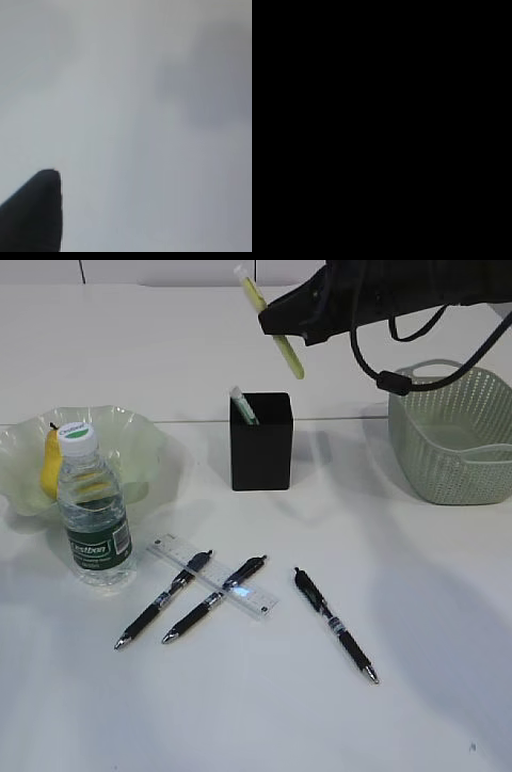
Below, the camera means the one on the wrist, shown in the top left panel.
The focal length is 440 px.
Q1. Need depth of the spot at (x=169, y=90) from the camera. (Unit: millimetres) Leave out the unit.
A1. 256

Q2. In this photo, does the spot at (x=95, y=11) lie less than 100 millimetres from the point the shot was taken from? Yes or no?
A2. no

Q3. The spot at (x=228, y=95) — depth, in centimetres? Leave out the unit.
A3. 25.7

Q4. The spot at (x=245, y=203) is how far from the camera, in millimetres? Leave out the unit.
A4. 256

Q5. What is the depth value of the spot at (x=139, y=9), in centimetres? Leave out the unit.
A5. 25.7

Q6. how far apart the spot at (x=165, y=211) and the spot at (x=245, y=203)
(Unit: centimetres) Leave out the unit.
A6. 4.6

